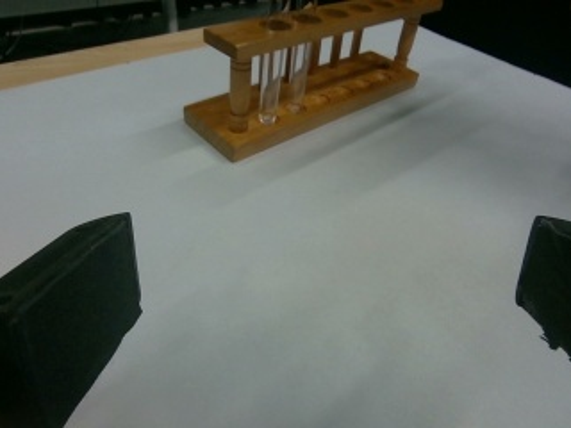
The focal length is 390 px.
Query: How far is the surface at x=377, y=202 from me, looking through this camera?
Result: 27.2 centimeters
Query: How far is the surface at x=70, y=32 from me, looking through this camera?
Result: 186.6 centimeters
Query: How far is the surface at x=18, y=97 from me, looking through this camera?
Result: 32.3 centimeters
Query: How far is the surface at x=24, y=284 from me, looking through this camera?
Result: 6.1 centimeters
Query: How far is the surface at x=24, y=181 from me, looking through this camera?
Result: 25.3 centimeters
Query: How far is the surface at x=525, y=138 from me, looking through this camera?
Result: 35.6 centimeters
